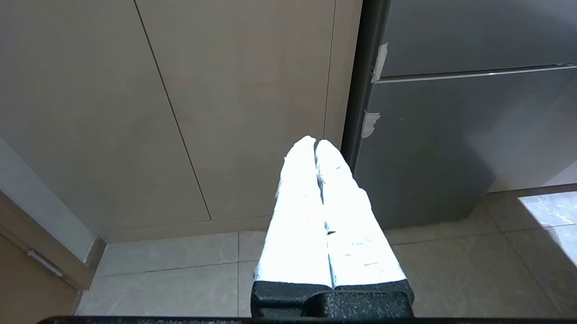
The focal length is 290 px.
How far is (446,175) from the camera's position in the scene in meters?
1.13

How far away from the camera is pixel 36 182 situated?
40.08 inches

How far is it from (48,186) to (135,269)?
1.604 ft

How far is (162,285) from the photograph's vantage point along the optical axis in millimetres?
1242

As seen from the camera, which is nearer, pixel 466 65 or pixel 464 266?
pixel 466 65

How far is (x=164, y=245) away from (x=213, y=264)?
269 mm

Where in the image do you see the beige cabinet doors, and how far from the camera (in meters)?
(225, 99), 0.883 meters

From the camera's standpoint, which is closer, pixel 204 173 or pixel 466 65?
pixel 466 65

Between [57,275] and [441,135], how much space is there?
1.46 m

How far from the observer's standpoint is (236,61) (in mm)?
801

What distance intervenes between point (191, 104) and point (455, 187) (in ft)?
3.47

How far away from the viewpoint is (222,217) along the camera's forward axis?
132.6 centimetres

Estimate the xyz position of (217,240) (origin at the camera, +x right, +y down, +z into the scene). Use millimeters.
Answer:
(-332, 350, 1385)

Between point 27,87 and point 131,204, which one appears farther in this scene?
point 131,204

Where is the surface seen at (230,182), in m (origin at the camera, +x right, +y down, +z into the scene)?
(-0.227, 0.064, 1.161)

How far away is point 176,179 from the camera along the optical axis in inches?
44.00

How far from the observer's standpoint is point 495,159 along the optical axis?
3.584 feet

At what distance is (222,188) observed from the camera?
46.57 inches
